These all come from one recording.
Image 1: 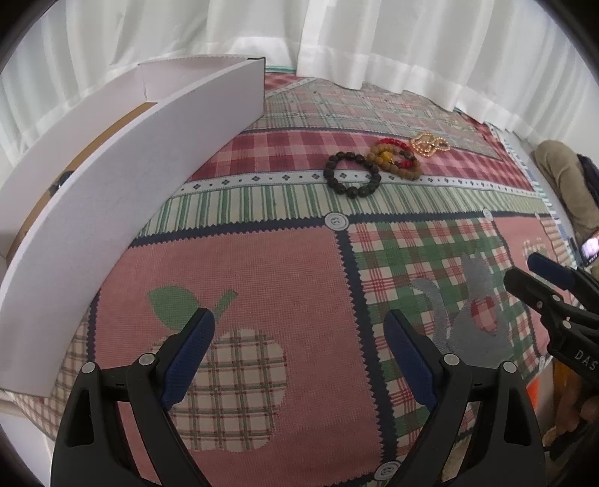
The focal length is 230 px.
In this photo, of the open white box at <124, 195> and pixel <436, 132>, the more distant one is pixel <436, 132>.
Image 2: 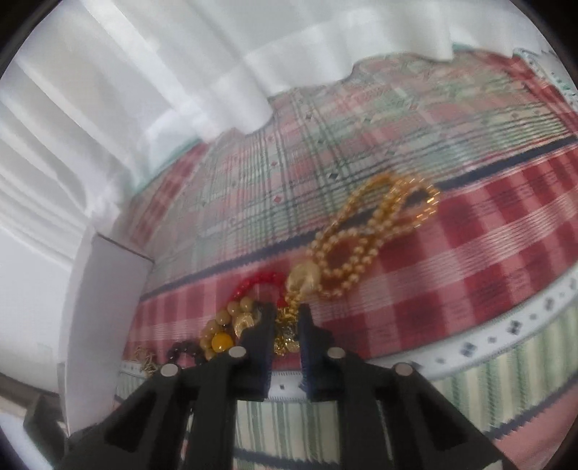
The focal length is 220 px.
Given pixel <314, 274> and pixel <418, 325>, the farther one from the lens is pixel <314, 274>.
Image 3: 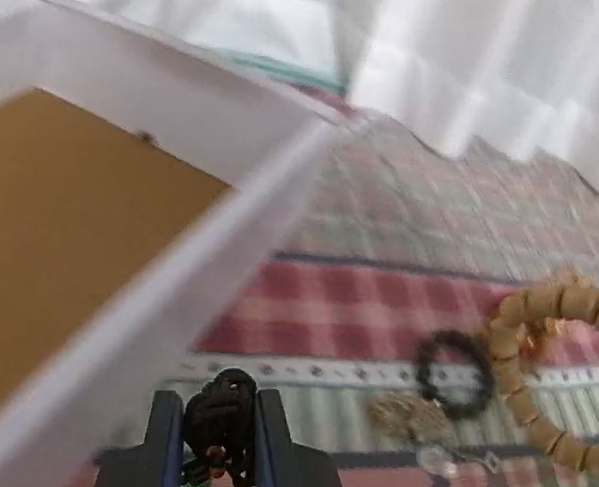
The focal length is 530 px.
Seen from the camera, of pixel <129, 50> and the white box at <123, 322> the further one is pixel <129, 50>.
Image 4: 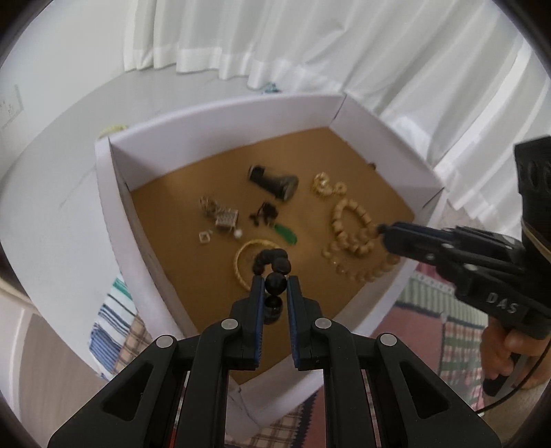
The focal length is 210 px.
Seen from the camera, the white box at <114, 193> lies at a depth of 0.137 meters.
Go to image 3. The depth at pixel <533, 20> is 0.541 meters.
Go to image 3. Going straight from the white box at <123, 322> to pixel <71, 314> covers 0.123 meters.
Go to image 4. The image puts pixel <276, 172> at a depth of 0.325 meters.
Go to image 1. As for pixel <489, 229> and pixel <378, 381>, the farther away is pixel <489, 229>.
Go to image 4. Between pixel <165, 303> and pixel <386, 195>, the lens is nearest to pixel <165, 303>.
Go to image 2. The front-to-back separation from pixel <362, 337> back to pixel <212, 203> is 0.133 meters.
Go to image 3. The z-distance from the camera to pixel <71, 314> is 0.304 meters.
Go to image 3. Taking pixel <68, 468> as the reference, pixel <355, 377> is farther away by 0.120 meters.
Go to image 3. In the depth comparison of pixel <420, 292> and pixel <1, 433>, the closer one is pixel <1, 433>.
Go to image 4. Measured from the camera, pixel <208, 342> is 0.065 meters away.
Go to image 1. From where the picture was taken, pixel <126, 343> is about 0.140 meters away.
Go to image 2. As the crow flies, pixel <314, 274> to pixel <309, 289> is 0.009 meters.
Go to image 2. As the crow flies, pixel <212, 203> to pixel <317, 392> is 0.227 meters.
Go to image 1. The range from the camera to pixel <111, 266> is 0.168 meters.
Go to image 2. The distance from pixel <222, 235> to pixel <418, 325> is 0.180 meters.
